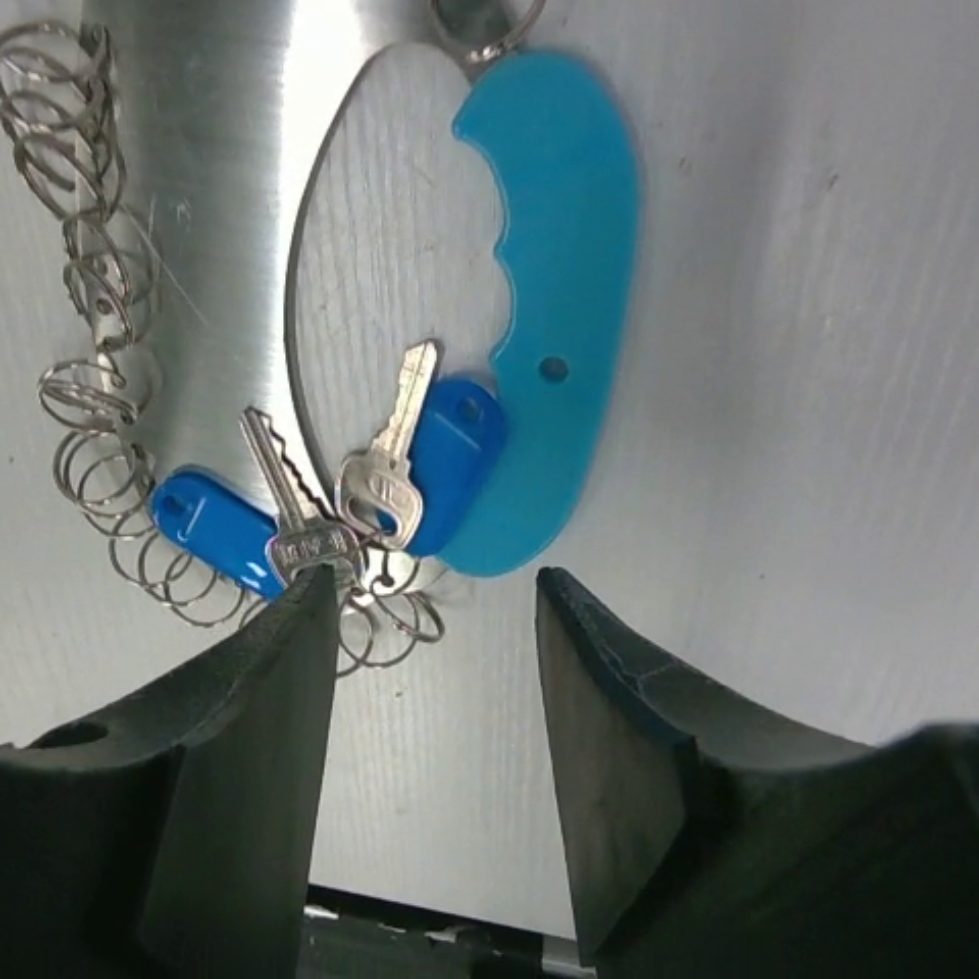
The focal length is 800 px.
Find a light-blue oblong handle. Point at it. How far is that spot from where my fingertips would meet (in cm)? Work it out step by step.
Where the fingertips would meet: pixel (436, 582), depth ≈ 14.9 cm
Light-blue oblong handle: pixel (543, 121), depth ≈ 14.7 cm
Ahead = object depth − fingertip depth = 14.7 − 14.9 = -0.2 cm
Right of the fingertips ≈ 2.0 cm
Down from the fingertips ≈ -8.6 cm
Distance = √(ahead² + right² + down²) = √((-0.2)² + 2.0² + (-8.6)²) = 8.8 cm
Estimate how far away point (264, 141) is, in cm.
16.2
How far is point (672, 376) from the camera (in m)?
0.167
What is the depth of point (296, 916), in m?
0.103
